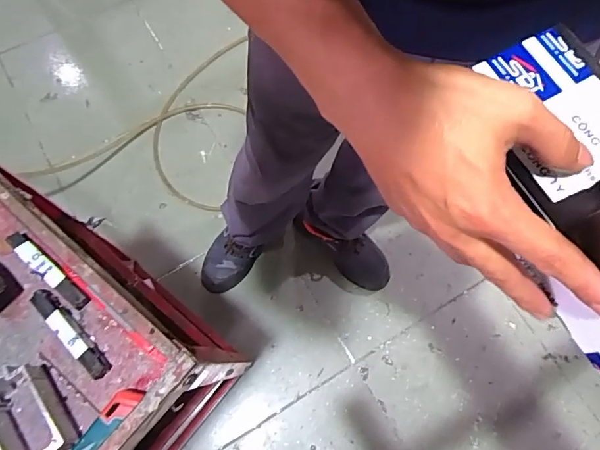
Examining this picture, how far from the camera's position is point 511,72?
29.2cm

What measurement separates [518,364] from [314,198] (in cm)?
60.2

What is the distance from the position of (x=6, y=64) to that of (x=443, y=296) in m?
1.306

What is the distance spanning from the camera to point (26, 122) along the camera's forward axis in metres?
1.216

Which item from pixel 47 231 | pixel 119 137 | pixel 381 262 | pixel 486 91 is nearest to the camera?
pixel 486 91

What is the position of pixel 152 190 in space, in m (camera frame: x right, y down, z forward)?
(-0.368, -0.086, 1.161)

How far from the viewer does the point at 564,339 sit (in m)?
1.079

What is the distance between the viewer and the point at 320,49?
9.35 inches

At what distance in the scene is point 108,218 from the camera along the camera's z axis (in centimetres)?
112.9

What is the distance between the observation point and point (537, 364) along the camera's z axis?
41.56 inches

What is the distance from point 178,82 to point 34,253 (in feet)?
3.076

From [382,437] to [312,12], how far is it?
3.139 ft

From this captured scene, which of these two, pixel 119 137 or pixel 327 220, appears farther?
pixel 119 137

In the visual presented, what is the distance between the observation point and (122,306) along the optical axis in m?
0.381

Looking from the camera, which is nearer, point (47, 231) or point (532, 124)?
point (532, 124)

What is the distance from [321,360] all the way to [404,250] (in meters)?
0.328

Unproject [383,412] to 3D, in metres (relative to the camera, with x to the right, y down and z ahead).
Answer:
(0.182, 0.407, 1.010)

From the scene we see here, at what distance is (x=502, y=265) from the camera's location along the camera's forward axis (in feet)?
0.857

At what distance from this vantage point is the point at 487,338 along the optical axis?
1.066 meters

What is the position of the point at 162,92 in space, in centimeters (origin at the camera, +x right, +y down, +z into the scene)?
(-37.3, -35.9, 125.7)

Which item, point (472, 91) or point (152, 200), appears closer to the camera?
point (472, 91)

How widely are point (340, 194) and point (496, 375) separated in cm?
56.3

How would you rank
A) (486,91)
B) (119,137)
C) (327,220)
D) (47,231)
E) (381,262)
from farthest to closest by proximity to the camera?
(119,137) → (381,262) → (327,220) → (47,231) → (486,91)
